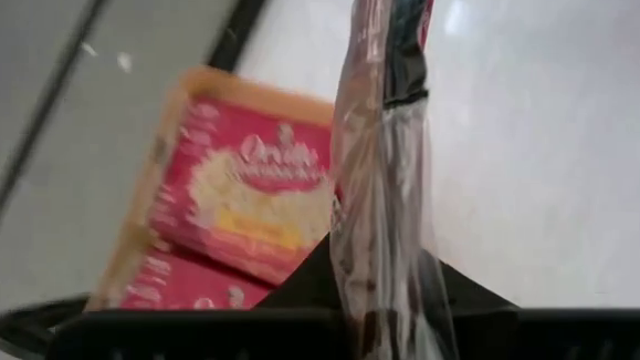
Depth estimate for pixel (567,261), please. In m, please.
It's about 0.262 m away.
Depth estimate for pixel (213,306), please. In m, please.
It's about 0.240 m away.
Depth estimate for pixel (229,218), please. In m, please.
It's about 0.252 m away.
Depth estimate for pixel (269,235), please. In m, please.
It's about 0.247 m away.
Depth estimate for pixel (308,100), please. In m, please.
It's about 0.252 m away.
